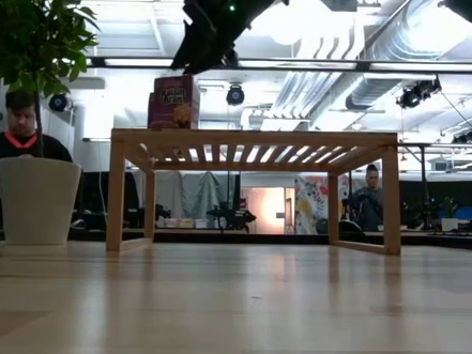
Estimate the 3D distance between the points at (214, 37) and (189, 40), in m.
0.055
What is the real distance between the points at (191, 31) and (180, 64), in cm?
5.4
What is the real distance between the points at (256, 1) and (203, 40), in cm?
10.5
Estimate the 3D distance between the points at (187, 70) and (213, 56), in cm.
5.3
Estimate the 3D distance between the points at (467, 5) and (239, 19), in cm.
31.1
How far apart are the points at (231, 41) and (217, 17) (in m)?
0.043
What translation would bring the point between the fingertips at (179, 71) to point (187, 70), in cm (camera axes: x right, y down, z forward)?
1.3, -1.0, 2.2
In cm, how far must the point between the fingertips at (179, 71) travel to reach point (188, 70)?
2.8
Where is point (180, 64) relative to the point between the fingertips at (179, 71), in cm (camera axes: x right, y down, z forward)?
0.5, 0.2, -3.6
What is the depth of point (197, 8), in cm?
50.6
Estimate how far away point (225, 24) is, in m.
0.563
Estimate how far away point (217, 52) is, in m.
0.634
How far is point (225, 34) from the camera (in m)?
0.568
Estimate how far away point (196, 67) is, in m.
0.638
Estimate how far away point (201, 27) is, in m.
0.507
